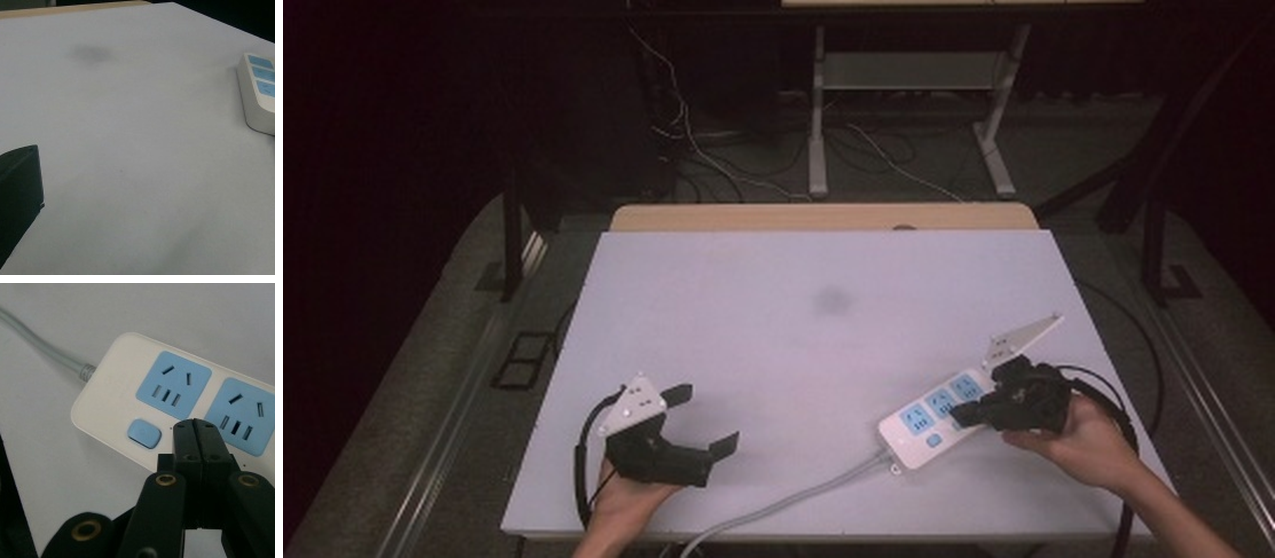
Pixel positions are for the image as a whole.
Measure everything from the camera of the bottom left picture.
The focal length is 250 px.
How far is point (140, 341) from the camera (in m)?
0.156
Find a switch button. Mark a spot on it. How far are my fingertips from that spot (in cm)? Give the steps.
Where the fingertips would meet: at (186, 435), depth ≈ 11.2 cm
Switch button: at (144, 433), depth ≈ 13.7 cm
Forward = object depth − fingertip depth = 13.7 − 11.2 = 2.5 cm
Right of the fingertips ≈ -2.1 cm
Down from the fingertips ≈ 0.1 cm
Distance = √(forward² + right² + down²) = √(2.5² + (-2.1)² + 0.1²) = 3.3 cm
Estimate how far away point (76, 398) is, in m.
0.187
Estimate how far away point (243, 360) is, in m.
0.170
